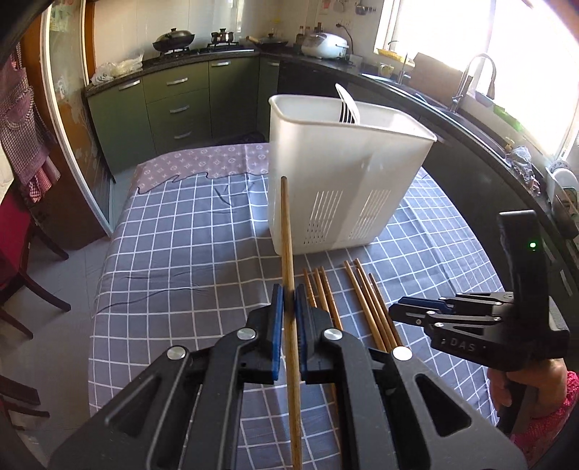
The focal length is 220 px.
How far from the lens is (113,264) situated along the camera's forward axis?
214mm

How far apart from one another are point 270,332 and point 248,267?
0.520 ft

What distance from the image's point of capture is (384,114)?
18.7cm

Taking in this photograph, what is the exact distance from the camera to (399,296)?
9.08 inches

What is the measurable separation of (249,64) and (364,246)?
5.528ft

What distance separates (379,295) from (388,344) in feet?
0.187

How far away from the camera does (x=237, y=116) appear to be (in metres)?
1.606

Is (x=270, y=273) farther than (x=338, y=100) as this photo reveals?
Yes

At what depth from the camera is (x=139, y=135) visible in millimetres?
1215

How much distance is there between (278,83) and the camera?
1272 mm

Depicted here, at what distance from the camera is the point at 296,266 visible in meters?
0.244

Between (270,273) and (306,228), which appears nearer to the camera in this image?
(306,228)

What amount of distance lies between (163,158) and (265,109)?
146.9 centimetres

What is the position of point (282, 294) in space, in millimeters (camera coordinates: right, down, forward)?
(-3, 30, 114)

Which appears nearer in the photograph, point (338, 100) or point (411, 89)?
point (338, 100)

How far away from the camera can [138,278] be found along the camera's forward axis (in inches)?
8.27

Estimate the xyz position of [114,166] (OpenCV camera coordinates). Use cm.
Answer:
(-130.7, -53.3, 123.6)

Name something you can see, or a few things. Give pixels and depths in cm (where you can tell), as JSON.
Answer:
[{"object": "sink", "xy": [476, 129]}, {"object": "white slotted utensil holder", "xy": [344, 181], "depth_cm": 17.3}, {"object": "blue-and-white checked cloth", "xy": [181, 253], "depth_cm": 23.8}]
